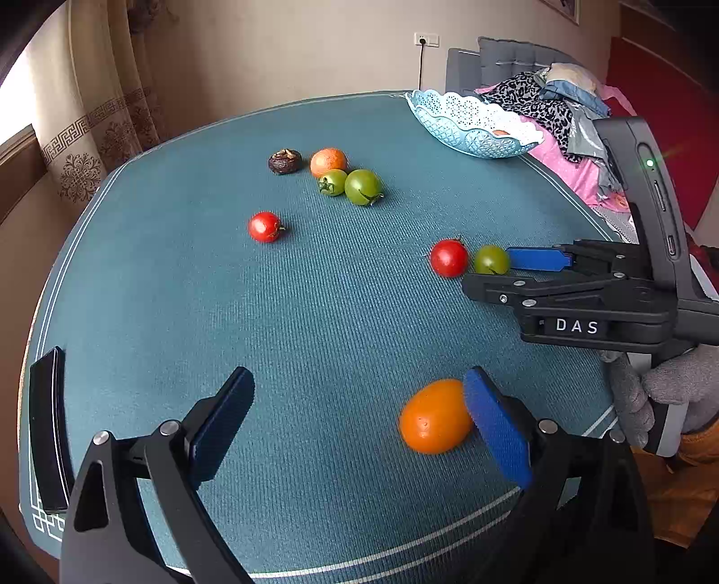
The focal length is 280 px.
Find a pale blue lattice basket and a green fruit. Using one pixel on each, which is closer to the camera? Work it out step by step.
Pale blue lattice basket: at (455, 126), depth ~ 26.8 cm
Green fruit: at (363, 187), depth ~ 23.4 cm
Depths: 23.4 < 26.8
Closer to the camera: green fruit
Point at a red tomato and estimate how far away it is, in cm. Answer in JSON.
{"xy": [448, 258], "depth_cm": 18.9}
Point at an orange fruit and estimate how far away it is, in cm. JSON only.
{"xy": [435, 422], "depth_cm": 11.5}
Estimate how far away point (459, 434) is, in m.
0.12
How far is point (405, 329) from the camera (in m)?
0.18
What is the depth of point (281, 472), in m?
0.12
